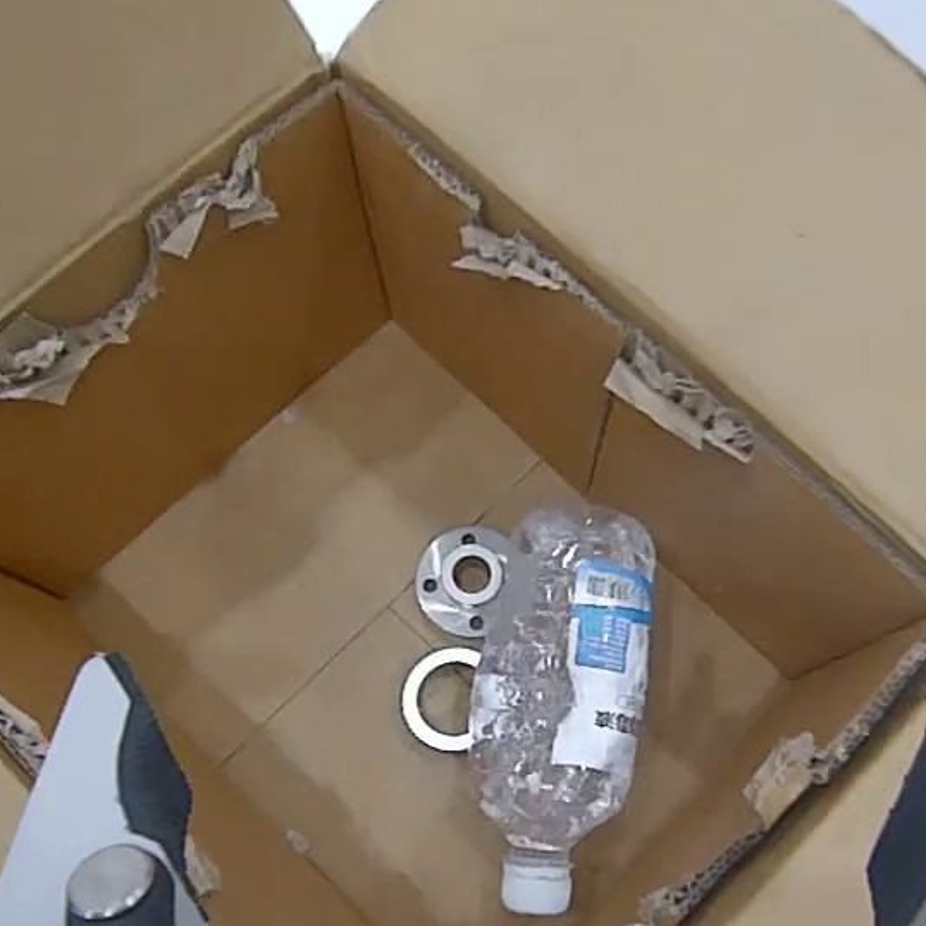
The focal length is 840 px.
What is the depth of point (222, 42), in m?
0.276
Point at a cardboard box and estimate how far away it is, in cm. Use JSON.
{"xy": [105, 319], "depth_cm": 30.0}
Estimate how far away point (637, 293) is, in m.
0.278
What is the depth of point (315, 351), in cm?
41.2
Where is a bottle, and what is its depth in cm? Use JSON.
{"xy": [558, 691], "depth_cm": 35.9}
